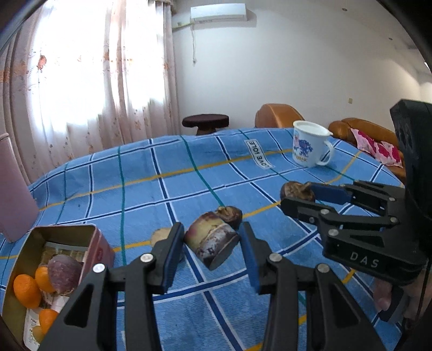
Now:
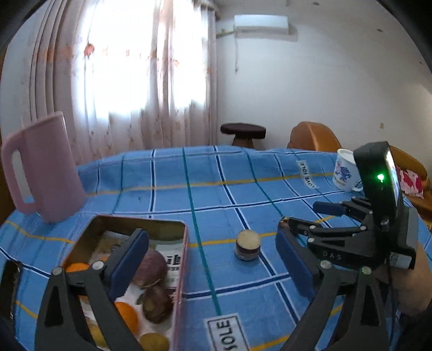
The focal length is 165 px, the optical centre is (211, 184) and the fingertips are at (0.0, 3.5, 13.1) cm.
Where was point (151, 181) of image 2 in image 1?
[89, 186]
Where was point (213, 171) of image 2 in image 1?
[148, 166]
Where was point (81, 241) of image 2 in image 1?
[24, 255]
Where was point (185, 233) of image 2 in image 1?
[93, 238]
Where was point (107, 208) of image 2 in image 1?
[52, 220]
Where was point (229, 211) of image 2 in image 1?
[160, 206]
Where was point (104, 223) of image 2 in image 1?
[43, 235]
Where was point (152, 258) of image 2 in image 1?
[63, 266]
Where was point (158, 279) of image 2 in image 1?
[73, 287]
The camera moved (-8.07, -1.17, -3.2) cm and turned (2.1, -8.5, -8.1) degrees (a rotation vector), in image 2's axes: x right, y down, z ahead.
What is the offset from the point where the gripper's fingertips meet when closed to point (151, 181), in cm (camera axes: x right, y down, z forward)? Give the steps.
Match in image 1: (89, 186)
Lens distortion: too large to triangulate
Estimated depth ≈ 35.3 cm
Right of the camera ≈ -13.3 cm
Down from the camera ≈ -0.6 cm
From the fingertips = (right, down, depth) - fingertips = (-13.3, -0.6, 35.3) - (0.0, 3.5, 13.1) = (-13.3, -4.1, 22.2) cm
Between the fingers? no
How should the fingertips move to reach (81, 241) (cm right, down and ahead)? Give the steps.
Match in image 1: (24, 255)
Lens distortion: too large to triangulate
Estimated depth ≈ 16.2 cm
Right of the camera ≈ -17.4 cm
Down from the camera ≈ 7.7 cm
From the fingertips = (right, down, depth) - fingertips = (-17.4, 7.7, 16.2) - (0.0, 3.5, 13.1) = (-17.4, 4.2, 3.1) cm
Between the fingers? no
